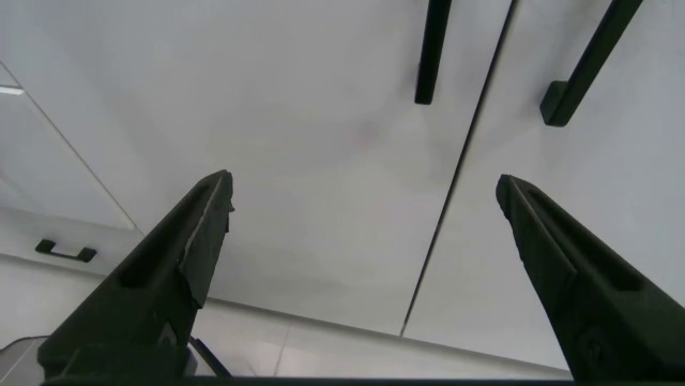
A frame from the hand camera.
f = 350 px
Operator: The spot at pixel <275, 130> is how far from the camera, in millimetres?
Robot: 285 mm
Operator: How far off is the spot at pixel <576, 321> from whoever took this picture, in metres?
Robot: 0.084 m
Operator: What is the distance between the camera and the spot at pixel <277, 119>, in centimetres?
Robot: 27.6 cm
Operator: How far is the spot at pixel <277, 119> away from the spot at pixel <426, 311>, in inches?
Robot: 12.1 in
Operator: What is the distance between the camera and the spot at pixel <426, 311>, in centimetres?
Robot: 43.9 cm
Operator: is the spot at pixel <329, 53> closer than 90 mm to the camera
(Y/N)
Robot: N
